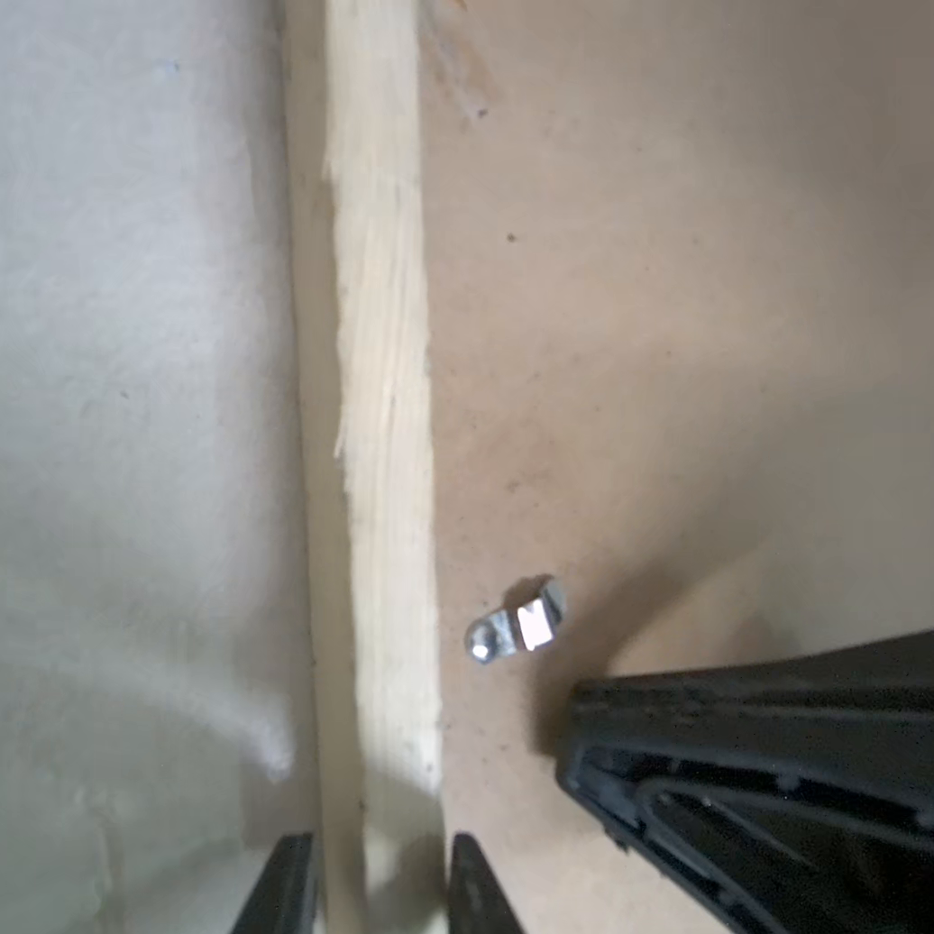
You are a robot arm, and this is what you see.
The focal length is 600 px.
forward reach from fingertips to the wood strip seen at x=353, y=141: 4 cm
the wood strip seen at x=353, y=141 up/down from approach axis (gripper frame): up: 9 cm
